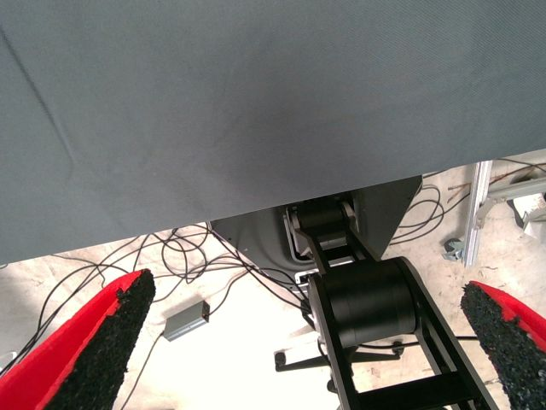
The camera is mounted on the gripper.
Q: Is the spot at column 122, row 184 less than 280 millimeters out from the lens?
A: Yes.
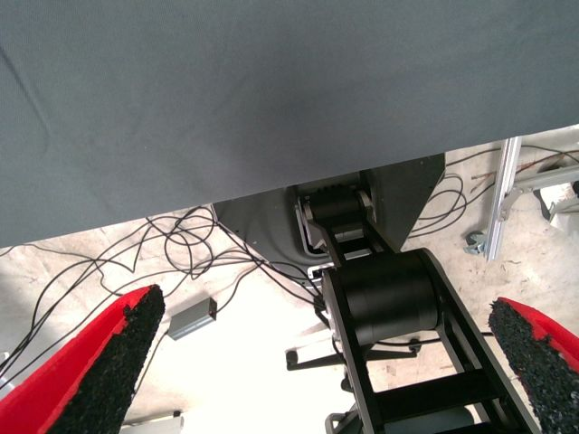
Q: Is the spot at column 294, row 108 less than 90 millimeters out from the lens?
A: No.
